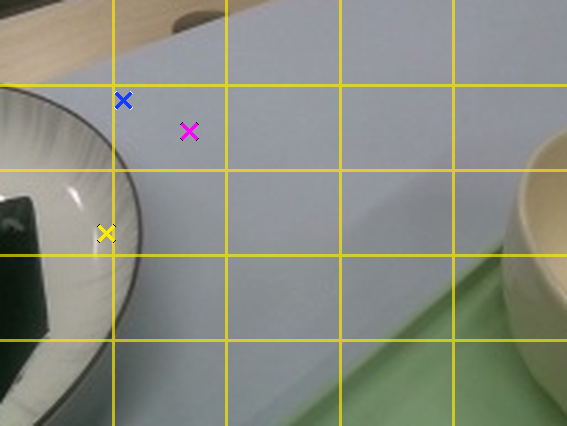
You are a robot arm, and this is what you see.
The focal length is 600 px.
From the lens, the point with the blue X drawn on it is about 11.4 inches away.
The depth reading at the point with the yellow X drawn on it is 8.6 inches.
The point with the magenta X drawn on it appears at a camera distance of 11.1 inches.
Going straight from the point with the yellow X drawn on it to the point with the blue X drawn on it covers 3.8 inches.
